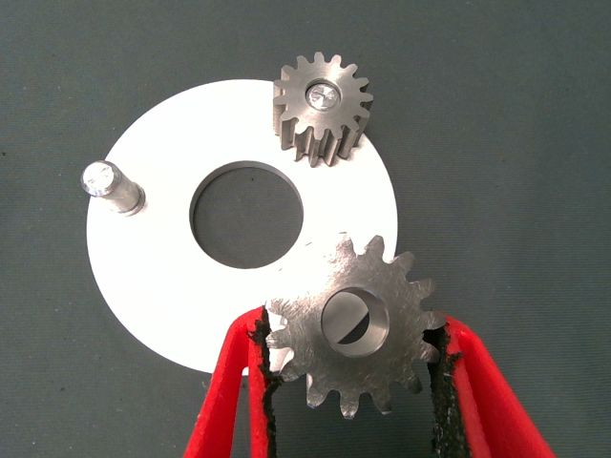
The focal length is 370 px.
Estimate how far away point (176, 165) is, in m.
0.163
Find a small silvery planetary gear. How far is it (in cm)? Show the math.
Location: (321, 104)
Edge pixels: (323, 54), (323, 157)
Size in the image = 157 − 54 = 103 px
Physical size ≈ 4.2 cm
Distance from the camera = focal length × physical size / size in the image = 370 × 4.2 / 103 = 15.1 cm
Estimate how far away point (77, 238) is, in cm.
16.0
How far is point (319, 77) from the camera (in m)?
0.149
